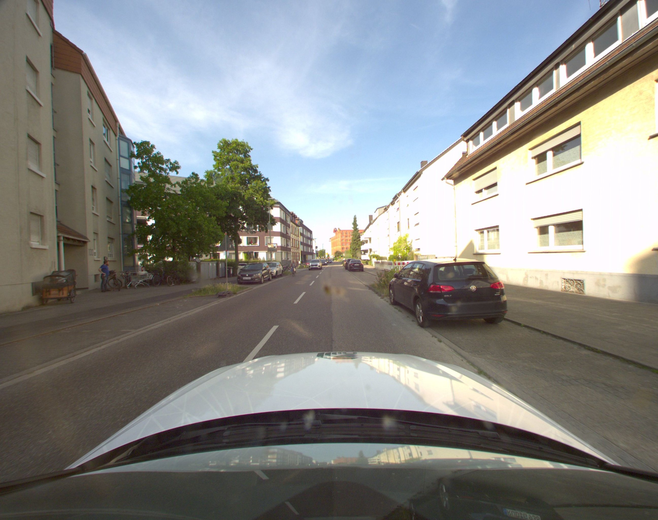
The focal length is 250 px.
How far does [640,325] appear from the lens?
4.51 m

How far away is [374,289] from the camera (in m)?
11.5

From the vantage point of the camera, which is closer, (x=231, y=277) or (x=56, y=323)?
(x=56, y=323)

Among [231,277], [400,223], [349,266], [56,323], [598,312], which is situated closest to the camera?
[598,312]

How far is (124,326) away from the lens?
614 centimetres

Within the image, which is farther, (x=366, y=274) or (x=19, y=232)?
(x=366, y=274)

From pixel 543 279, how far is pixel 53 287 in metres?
18.3

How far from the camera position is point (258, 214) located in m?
29.3

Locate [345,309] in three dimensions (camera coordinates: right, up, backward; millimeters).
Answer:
(351, -1509, -7369)

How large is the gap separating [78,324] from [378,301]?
335 inches

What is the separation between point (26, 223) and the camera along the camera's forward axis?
8.53 m

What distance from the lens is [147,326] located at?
20.0ft

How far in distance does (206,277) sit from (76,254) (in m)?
8.53

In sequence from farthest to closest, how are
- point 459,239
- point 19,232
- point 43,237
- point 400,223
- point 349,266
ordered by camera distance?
point 400,223
point 349,266
point 459,239
point 43,237
point 19,232

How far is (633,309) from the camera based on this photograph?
18.6ft

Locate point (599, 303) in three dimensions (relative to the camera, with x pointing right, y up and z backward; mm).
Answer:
(6961, -1151, -6442)

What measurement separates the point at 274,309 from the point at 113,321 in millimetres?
4270

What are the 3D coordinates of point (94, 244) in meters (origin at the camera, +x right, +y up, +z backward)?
(-14.71, 0.86, -15.12)

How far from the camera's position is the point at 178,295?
11.3 meters

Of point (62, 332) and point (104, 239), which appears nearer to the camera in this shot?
point (62, 332)

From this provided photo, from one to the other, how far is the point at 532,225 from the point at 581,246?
206 cm

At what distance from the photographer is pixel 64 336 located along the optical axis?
5378 millimetres

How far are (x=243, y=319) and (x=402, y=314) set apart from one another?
422 centimetres
